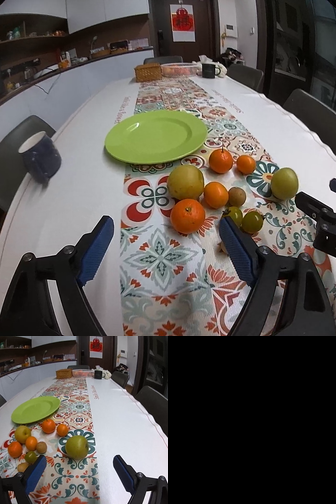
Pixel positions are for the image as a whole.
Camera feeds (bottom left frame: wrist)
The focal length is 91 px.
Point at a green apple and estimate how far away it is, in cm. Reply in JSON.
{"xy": [76, 447], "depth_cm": 16.7}
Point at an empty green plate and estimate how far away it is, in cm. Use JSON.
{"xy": [36, 410], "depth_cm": 34.6}
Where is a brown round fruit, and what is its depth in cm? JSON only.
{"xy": [41, 447], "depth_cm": 19.0}
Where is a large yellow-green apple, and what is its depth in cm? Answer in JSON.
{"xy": [22, 434], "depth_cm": 19.8}
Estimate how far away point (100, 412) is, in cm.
33.6
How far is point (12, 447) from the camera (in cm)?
17.0
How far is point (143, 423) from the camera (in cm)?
28.9
